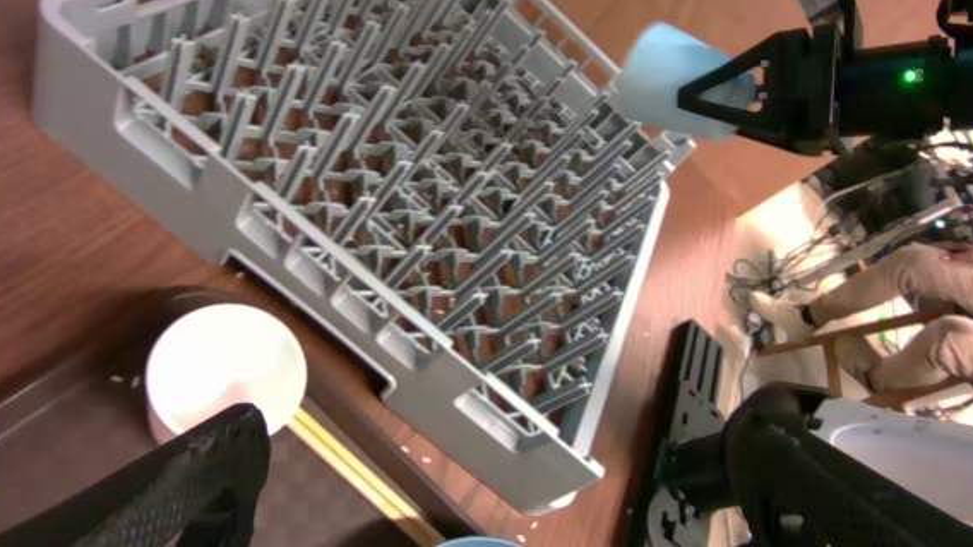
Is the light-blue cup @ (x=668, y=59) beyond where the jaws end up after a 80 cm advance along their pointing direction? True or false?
False

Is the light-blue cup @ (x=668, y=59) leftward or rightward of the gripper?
right

